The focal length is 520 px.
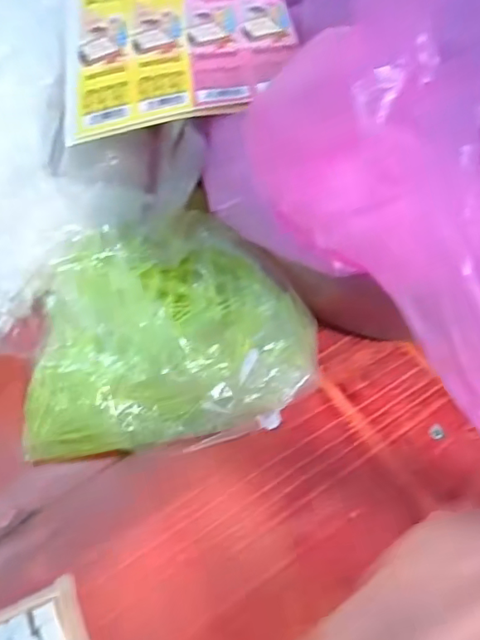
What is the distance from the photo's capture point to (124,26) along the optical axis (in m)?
0.406

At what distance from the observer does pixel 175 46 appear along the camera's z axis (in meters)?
0.387

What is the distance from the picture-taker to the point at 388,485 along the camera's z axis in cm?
34.9

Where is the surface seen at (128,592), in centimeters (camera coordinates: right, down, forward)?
(-6.8, 16.6, 31.1)

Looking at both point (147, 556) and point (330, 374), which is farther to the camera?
point (330, 374)

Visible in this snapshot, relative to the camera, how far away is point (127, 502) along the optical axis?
1.116 ft

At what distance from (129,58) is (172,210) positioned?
11.4cm

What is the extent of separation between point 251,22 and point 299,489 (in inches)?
13.31

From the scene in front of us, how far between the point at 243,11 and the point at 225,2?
0.067 ft

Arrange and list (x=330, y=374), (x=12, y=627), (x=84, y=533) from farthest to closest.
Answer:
(x=330, y=374), (x=84, y=533), (x=12, y=627)

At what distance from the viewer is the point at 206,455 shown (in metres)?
0.356

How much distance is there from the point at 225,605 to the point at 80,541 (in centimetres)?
9.9

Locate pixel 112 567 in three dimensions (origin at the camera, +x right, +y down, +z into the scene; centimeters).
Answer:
(-7.9, 15.4, 31.8)

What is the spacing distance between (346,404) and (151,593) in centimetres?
18.2

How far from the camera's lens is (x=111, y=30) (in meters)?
0.405

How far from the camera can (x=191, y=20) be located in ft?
1.320

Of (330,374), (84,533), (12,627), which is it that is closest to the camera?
(12,627)

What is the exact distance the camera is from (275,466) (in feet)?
1.158

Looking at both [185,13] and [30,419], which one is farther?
[185,13]

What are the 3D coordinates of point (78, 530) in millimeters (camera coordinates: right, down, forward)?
(-104, 135, 330)

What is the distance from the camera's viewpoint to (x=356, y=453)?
0.359m

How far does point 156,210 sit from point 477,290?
0.256m

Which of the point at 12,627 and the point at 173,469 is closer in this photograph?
the point at 12,627
